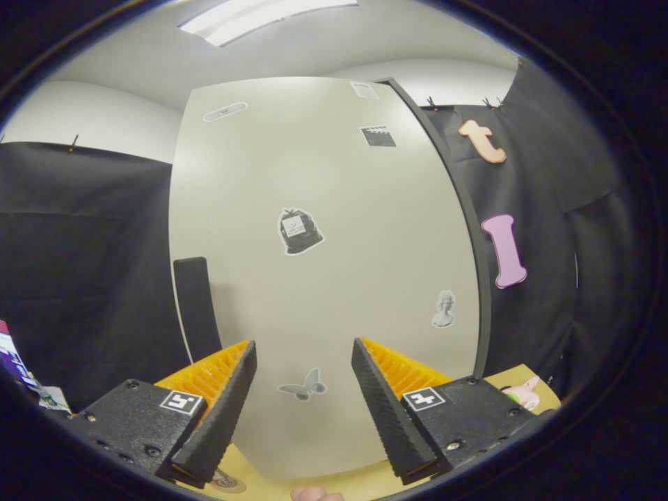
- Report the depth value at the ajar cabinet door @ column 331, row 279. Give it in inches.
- The ajar cabinet door @ column 331, row 279 sits about 10.5in away.
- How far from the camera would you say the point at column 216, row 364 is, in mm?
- I'd say 101mm.
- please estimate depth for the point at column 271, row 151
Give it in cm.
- 28.9cm or so.
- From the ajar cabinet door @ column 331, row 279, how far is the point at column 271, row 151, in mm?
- ~224mm
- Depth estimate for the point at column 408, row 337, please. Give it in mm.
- Roughly 262mm.
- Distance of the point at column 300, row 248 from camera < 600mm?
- Yes
